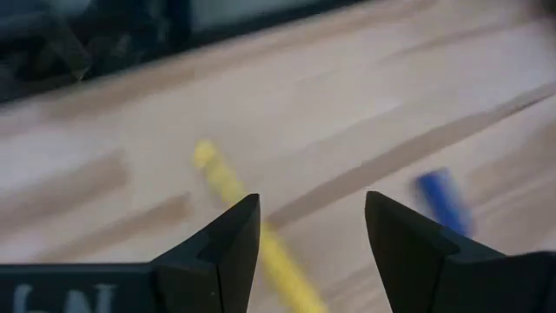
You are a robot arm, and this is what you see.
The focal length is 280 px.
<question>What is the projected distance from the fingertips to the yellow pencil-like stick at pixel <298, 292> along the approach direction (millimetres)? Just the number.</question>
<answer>32</answer>
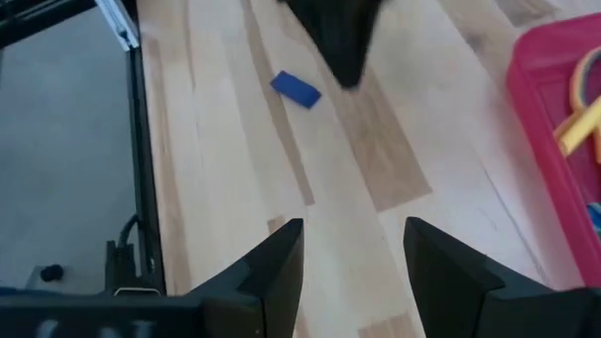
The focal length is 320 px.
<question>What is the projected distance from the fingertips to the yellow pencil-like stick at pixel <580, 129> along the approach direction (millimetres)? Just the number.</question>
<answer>133</answer>
